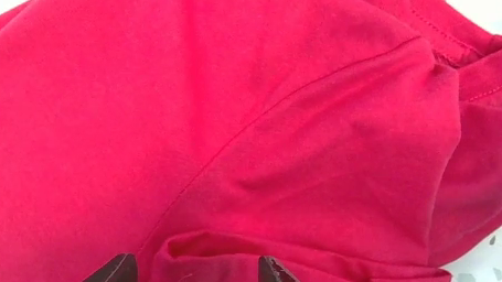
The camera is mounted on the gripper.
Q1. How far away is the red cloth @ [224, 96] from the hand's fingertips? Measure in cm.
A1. roughly 7.6cm

